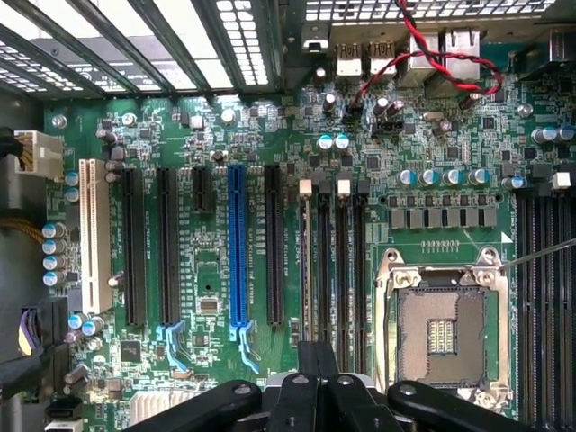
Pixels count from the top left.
The range from the camera to the spot at (x=152, y=333) is 20.9 cm.
In this image, the depth of the spot at (x=272, y=171) is roughly 20.1 cm.
Seen from the camera, the spot at (x=251, y=261) lies at a depth of 20.7 cm.
From the look of it, the CPU socket located at (x=441, y=328) is 20.3 cm from the camera.
